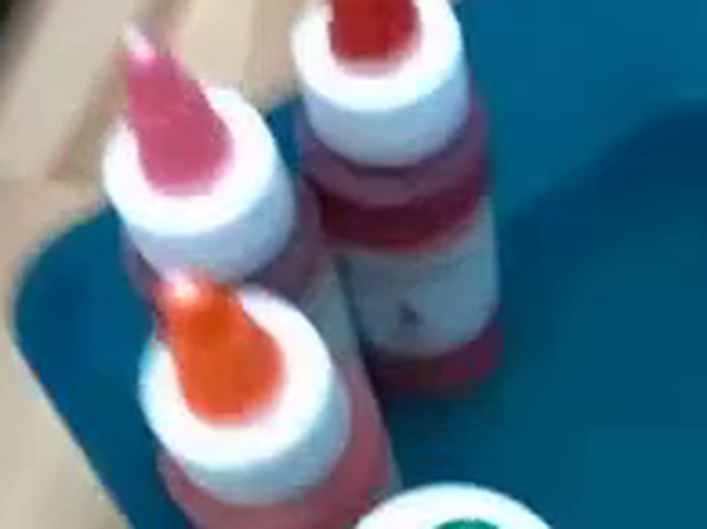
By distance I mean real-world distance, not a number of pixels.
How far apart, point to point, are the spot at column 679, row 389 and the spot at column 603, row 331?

0.022 m

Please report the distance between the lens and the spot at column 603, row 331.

0.267 m

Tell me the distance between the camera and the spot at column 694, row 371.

0.259 m

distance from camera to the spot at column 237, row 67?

0.325 m

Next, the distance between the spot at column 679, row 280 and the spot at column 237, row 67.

0.132 m

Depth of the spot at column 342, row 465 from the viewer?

0.171 m

